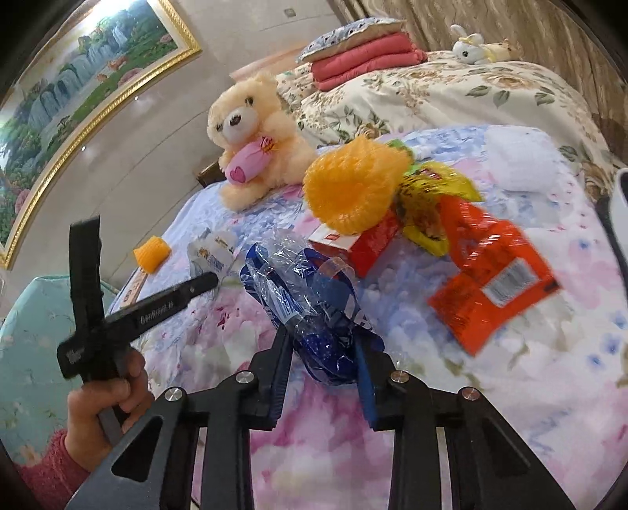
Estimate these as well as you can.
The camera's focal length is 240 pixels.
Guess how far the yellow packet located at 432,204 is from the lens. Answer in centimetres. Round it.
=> 15 centimetres or so.
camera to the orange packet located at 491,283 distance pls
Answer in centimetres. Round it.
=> Depth: 10 centimetres.
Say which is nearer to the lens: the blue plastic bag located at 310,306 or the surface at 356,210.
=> The blue plastic bag located at 310,306 is closest.
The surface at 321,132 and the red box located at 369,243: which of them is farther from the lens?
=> The farther one is the surface at 321,132.
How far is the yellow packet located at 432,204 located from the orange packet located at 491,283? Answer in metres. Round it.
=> That's roughly 0.07 metres.
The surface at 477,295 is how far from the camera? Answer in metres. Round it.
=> It's 0.11 metres away.
